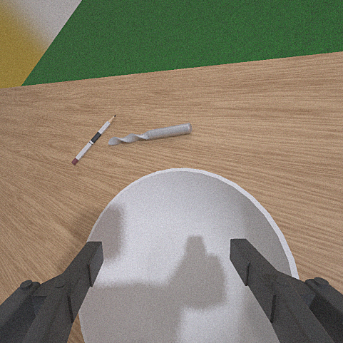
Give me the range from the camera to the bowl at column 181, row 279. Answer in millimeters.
171 millimeters.
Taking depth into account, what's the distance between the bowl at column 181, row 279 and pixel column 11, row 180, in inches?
16.0 inches.
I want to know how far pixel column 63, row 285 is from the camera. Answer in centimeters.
7.5 centimeters.
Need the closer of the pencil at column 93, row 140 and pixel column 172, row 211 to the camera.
Pixel column 172, row 211.
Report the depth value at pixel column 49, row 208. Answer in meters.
0.287 meters.
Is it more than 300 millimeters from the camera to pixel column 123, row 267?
No.
